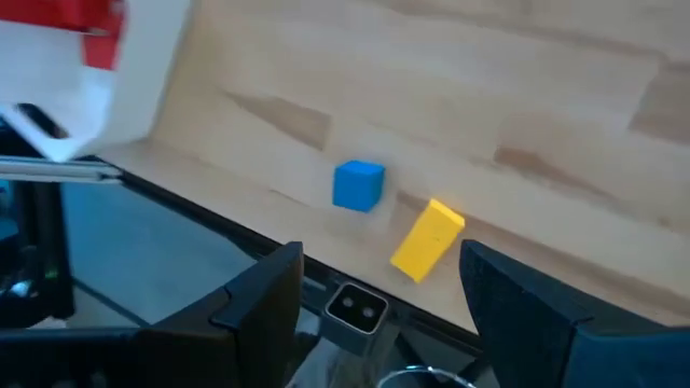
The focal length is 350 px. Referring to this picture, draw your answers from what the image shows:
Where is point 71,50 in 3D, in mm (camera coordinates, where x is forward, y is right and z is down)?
(352, -287, -147)

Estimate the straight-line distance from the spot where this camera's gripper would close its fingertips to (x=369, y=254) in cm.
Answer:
19.7

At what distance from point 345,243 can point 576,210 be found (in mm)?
177

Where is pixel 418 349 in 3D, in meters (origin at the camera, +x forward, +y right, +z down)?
(0.310, 0.059, 0.138)

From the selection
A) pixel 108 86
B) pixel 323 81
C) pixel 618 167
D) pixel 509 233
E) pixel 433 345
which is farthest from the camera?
pixel 108 86

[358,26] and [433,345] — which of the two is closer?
[358,26]

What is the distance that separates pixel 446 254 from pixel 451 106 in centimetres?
11.4

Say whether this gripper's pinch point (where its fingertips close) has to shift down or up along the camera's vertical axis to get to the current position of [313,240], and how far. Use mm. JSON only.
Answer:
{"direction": "down", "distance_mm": 25}

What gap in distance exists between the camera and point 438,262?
28.0cm

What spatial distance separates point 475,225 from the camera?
260 millimetres

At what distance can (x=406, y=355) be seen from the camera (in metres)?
0.32

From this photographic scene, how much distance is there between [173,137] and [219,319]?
0.34 metres

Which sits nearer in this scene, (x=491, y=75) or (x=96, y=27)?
(x=491, y=75)

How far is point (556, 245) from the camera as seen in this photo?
0.793 ft

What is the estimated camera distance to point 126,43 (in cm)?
27.0

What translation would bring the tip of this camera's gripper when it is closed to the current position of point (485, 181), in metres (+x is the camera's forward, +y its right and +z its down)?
(0.139, 0.084, -0.028)

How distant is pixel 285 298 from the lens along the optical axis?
3.34 inches

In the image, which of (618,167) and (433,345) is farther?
(433,345)

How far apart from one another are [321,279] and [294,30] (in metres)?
0.21

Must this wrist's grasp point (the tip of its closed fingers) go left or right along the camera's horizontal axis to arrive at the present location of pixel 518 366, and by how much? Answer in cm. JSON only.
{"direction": "right", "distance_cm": 2.5}

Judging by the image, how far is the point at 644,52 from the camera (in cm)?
19.5

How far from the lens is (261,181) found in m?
0.33

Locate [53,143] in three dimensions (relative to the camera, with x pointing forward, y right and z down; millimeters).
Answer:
(314, -273, -46)

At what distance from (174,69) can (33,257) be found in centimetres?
39.5

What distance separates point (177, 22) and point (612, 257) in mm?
381

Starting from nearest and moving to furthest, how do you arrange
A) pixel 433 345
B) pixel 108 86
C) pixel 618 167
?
pixel 618 167 → pixel 433 345 → pixel 108 86

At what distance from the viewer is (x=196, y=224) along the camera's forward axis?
38.0 centimetres
